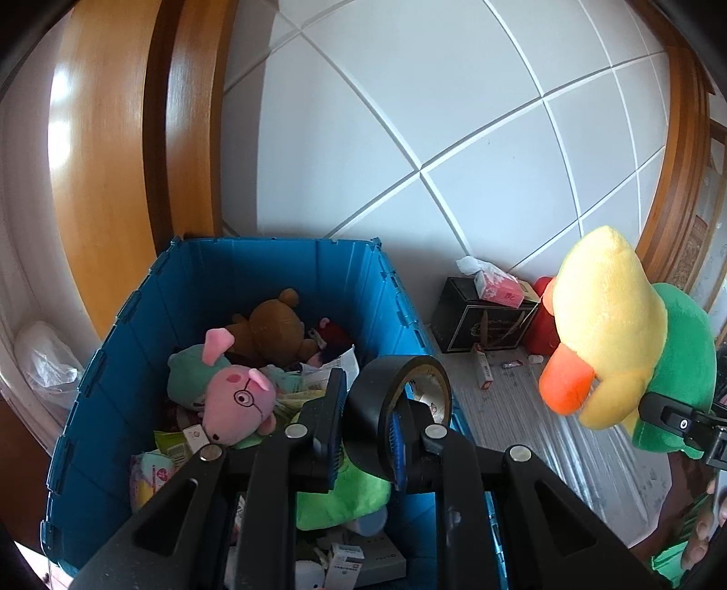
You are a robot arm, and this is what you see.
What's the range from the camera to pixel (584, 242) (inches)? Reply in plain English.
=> Along the camera's viewing axis, pixel (584, 242) is 4 inches out.
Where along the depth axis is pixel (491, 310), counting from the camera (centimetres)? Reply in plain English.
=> Measured from the camera, pixel (491, 310) is 66 centimetres away.
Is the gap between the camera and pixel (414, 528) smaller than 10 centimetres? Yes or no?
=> No
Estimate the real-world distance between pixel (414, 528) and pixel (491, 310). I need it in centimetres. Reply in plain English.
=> Measured point to point, pixel (414, 528) and pixel (491, 310) are 55 centimetres apart.
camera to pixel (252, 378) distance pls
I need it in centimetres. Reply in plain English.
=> From where the picture was taken, pixel (252, 378) is about 30 centimetres away.
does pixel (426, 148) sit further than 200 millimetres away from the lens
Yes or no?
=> Yes
